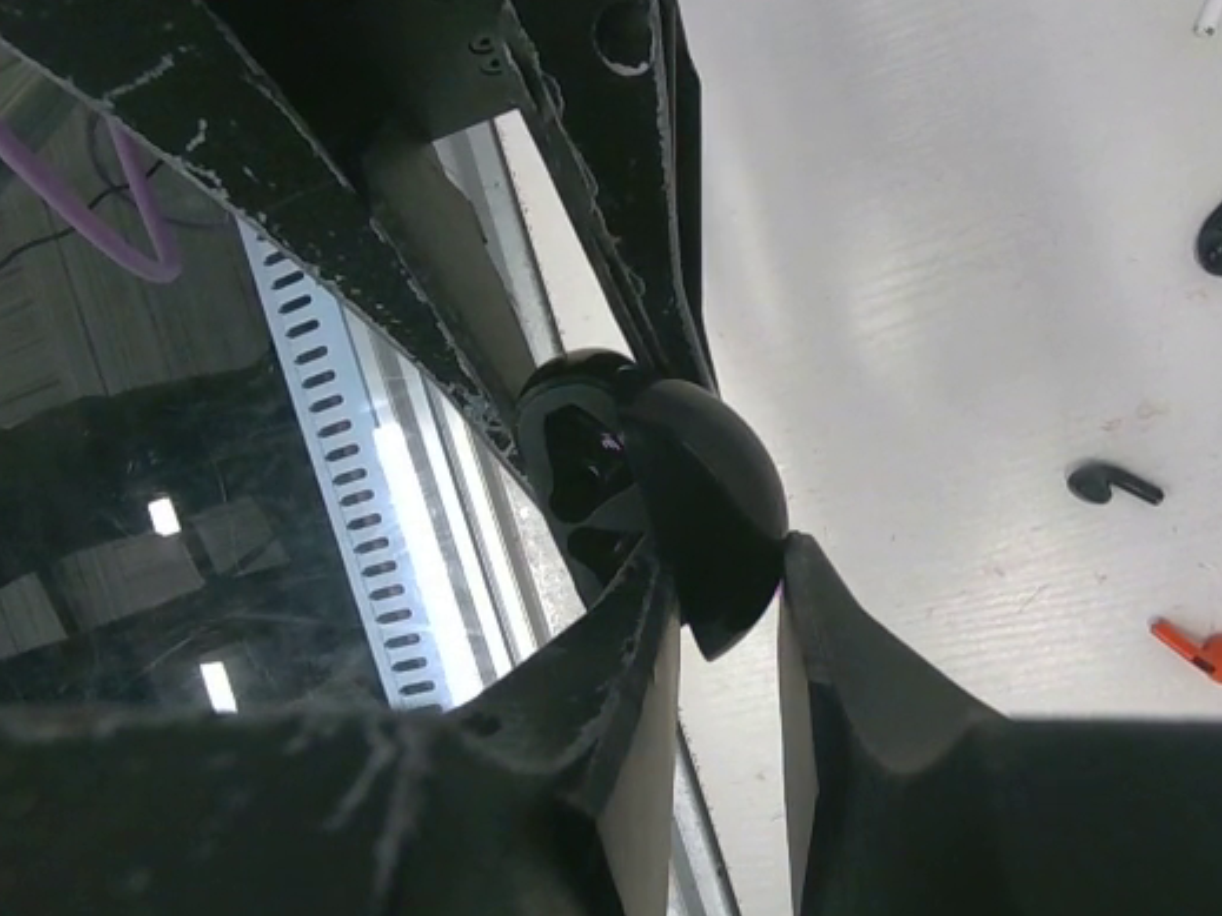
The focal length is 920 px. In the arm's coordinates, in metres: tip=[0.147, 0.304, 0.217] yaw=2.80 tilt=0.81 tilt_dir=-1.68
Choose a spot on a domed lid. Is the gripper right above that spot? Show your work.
Domed lid: at (709, 488)
Spot straight below the gripper: (731, 550)
Error right in the image ≈ 0.002 m
Error up in the image ≈ 0.013 m
Image right, in the arm's axes = (cos(yaw), sin(yaw)) = (cos(2.80), sin(2.80)) = (-0.942, 0.335)
Image up, in the arm's axes = (-sin(yaw), cos(yaw)) = (-0.335, -0.942)
Move = error right · image right + error up · image up = 0.002 · (-0.942, 0.335) + 0.013 · (-0.335, -0.942) = (-0.006, -0.012) m
Target = tip + move = (0.147, 0.304) + (-0.006, -0.012) = (0.141, 0.292) m
Distance to move = √((-0.006)² + (-0.012)²) = 0.013 m
Lined up (within 0.02 m)? 0.013 < 0.02, so yes
